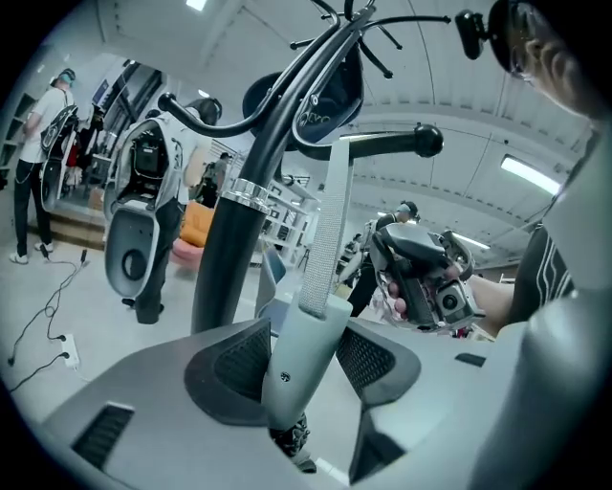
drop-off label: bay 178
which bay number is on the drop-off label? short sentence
The drop-off label says bay 178.
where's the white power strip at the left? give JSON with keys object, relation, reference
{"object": "white power strip", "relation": "on", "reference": "floor"}
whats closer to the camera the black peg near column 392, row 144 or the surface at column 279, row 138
black peg near column 392, row 144
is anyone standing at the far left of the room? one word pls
Yes
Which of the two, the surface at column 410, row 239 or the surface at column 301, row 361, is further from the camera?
surface at column 410, row 239
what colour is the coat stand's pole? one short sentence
The coat stand's pole is black.
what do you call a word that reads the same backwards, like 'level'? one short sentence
It's called a palindrome.
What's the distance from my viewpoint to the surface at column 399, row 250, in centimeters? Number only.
12.0
